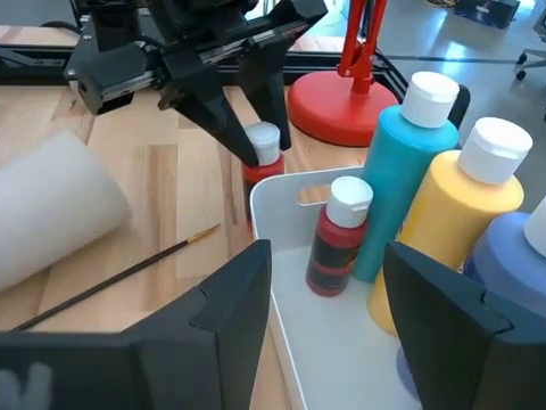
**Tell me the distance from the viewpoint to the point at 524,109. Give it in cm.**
233.7

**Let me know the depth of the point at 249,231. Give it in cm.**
33.4

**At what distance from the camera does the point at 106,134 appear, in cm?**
41.9

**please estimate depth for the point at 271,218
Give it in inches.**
11.1

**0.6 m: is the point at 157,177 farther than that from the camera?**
no

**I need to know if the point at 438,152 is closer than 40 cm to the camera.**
yes

